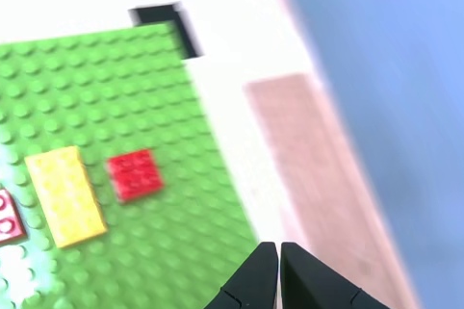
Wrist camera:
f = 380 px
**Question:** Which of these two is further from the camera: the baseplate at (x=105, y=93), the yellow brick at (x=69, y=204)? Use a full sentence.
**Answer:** Of the baseplate at (x=105, y=93) and the yellow brick at (x=69, y=204), the more remote from the camera is the baseplate.

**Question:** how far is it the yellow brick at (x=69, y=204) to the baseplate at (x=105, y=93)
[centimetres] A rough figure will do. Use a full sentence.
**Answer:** Going straight from the yellow brick at (x=69, y=204) to the baseplate at (x=105, y=93) covers 10 centimeters.

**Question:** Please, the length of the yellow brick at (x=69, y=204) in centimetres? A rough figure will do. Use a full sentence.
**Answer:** The actual length of the yellow brick at (x=69, y=204) is close to 7 centimeters.

